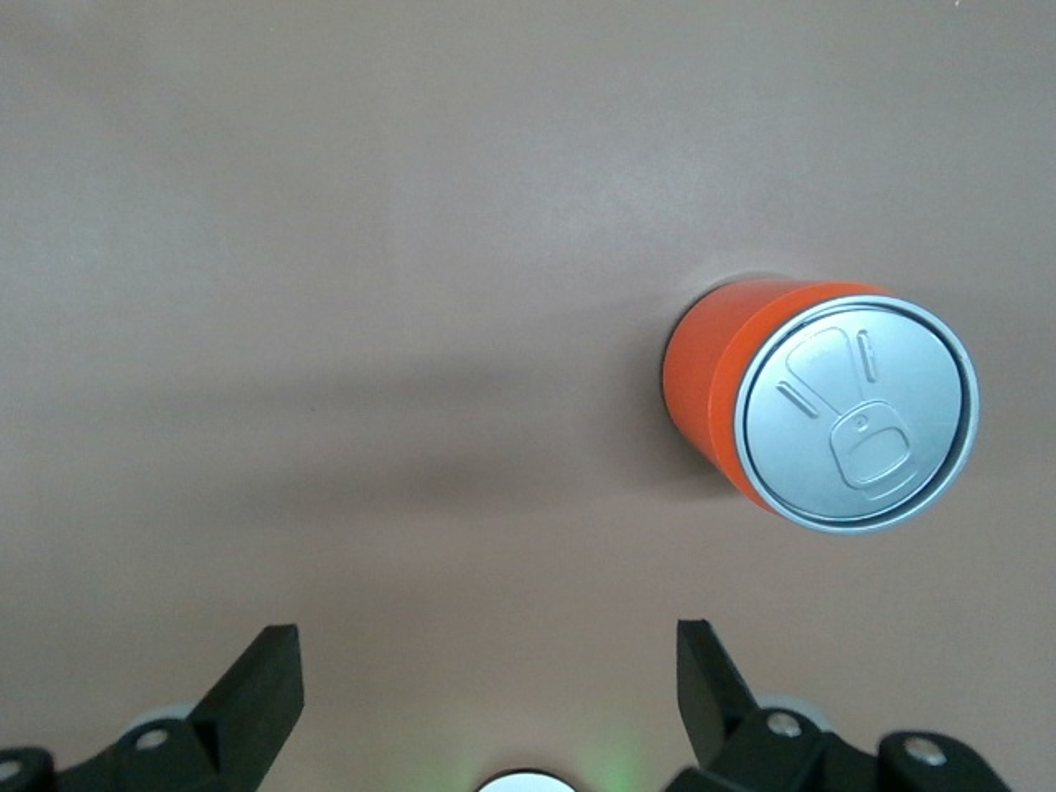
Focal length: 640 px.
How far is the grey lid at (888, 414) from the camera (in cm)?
44.1
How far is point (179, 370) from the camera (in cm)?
63.3
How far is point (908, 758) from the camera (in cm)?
9.4
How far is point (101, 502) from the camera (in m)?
0.662
